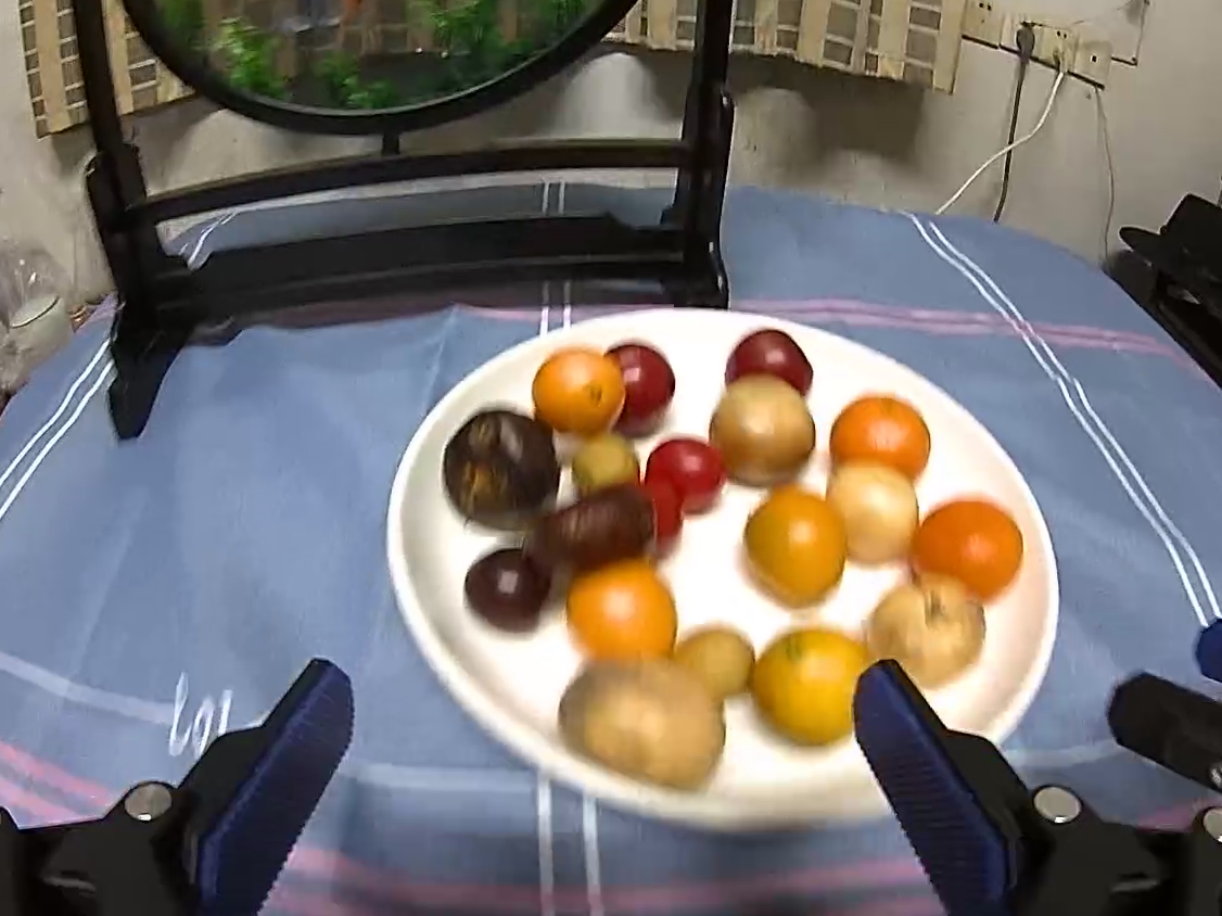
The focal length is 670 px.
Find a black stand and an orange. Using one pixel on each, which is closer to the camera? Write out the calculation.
Black stand: at (168, 302), depth ≈ 33.9 cm
Orange: at (621, 611), depth ≈ 19.5 cm
Depths: 19.5 < 33.9
Closer to the camera: orange
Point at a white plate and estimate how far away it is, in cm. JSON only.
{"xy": [512, 679], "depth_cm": 20.3}
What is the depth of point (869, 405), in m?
0.263
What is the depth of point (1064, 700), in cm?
20.2
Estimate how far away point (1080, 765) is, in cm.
18.2
